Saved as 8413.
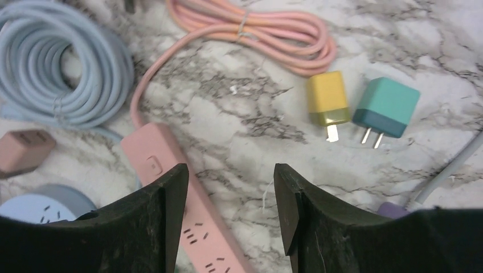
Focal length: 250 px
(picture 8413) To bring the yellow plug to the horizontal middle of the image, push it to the left.
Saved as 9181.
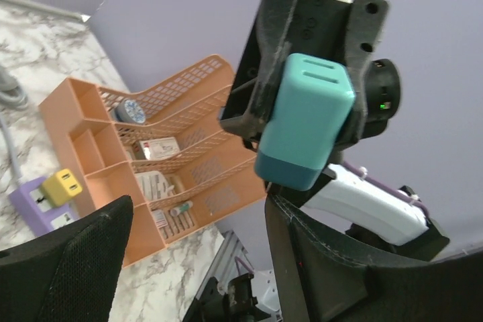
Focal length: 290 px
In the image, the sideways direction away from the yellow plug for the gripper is right.
